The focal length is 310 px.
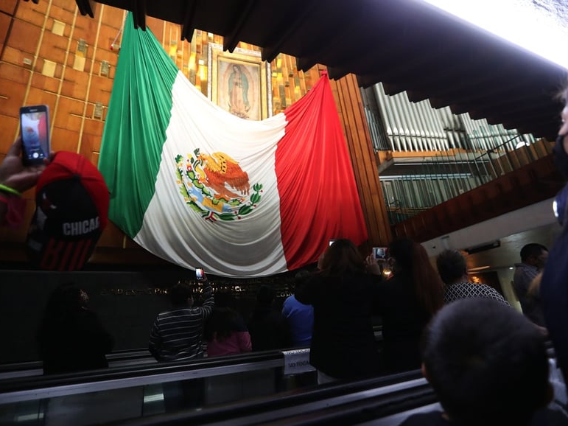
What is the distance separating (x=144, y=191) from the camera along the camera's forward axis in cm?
327

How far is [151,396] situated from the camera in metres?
1.57

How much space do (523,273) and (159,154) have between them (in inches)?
139

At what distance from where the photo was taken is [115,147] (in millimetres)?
3280

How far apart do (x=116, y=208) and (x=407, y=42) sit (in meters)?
2.97

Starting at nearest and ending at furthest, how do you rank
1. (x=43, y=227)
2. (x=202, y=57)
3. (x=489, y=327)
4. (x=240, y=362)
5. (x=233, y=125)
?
(x=489, y=327)
(x=43, y=227)
(x=240, y=362)
(x=233, y=125)
(x=202, y=57)

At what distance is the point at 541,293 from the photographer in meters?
0.57

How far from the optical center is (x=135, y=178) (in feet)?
10.6

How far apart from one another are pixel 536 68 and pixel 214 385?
2.49 m

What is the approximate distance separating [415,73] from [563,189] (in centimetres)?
136

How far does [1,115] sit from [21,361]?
2.48 meters

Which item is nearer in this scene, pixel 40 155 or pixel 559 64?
pixel 40 155

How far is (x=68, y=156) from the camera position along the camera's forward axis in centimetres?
78

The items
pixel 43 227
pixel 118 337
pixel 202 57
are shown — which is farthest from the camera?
pixel 202 57

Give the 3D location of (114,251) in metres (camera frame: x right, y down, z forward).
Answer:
(-1.89, 0.43, 3.45)

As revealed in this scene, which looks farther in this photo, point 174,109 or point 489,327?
point 174,109

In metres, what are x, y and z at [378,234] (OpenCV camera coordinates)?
(1.54, 0.35, 4.98)

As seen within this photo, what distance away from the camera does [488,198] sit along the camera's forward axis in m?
4.04

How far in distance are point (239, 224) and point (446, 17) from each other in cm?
293

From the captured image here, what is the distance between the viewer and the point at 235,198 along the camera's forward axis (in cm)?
389

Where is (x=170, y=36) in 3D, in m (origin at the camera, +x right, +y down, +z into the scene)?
(-1.71, -2.66, 4.63)

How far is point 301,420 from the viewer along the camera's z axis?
72 centimetres

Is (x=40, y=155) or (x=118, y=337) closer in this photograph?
(x=40, y=155)
